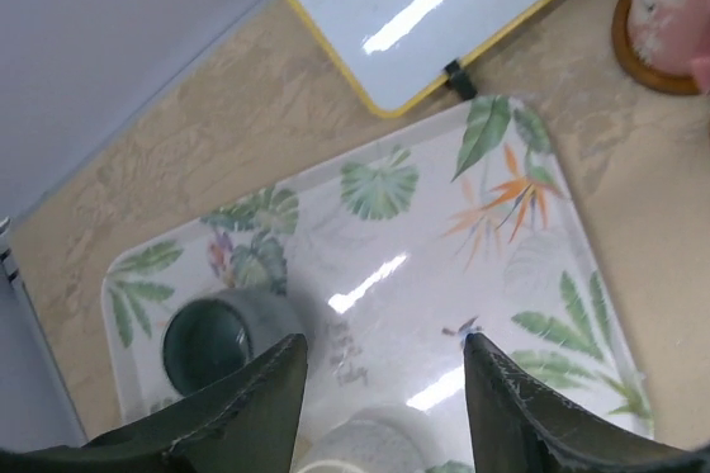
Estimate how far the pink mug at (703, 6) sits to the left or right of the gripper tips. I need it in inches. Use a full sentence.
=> The off-center distance of the pink mug at (703, 6) from the gripper centerline is 6.8 inches right.
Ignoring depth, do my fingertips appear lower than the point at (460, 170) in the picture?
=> Yes.
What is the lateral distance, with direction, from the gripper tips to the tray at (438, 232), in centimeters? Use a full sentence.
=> The horizontal offset in the image from the tool tip to the tray at (438, 232) is 3.1 centimeters right.
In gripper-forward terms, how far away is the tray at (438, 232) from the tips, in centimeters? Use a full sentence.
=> Measured along the approach axis, the fingertips are short of the tray at (438, 232) by 20.9 centimeters.
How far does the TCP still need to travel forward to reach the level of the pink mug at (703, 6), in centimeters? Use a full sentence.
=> In the gripper's forward direction, the gap from the tips to the pink mug at (703, 6) measures 20.7 centimeters.
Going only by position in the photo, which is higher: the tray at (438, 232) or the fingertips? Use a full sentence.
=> The tray at (438, 232) is higher in the photo.
